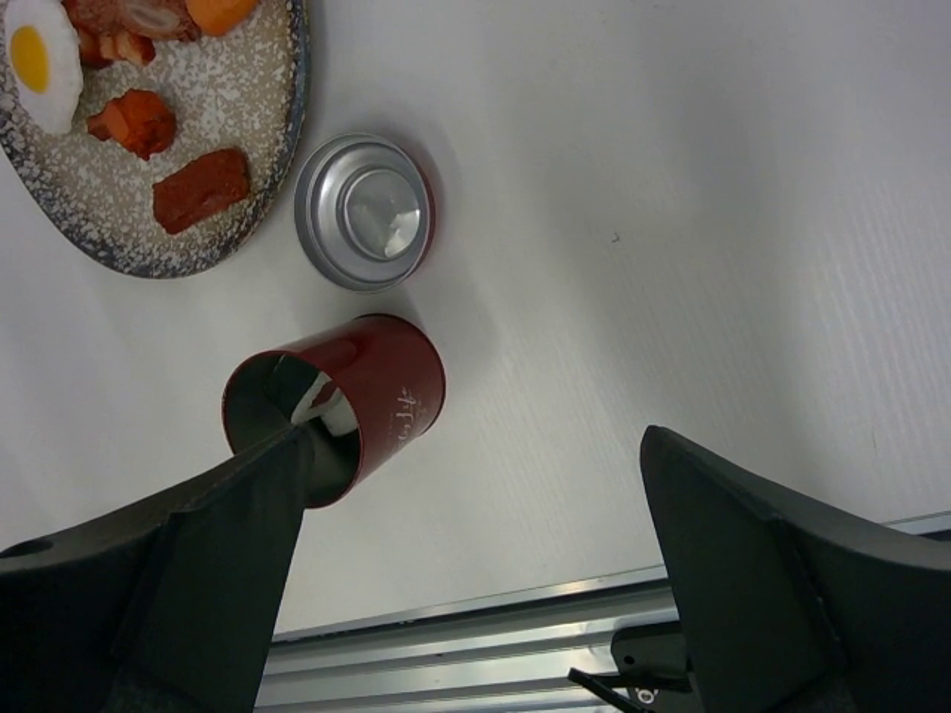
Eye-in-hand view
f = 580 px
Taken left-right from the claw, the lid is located 0.070 m to the left.
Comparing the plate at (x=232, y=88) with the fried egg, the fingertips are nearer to the plate.
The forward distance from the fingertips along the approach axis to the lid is 0.220 m.
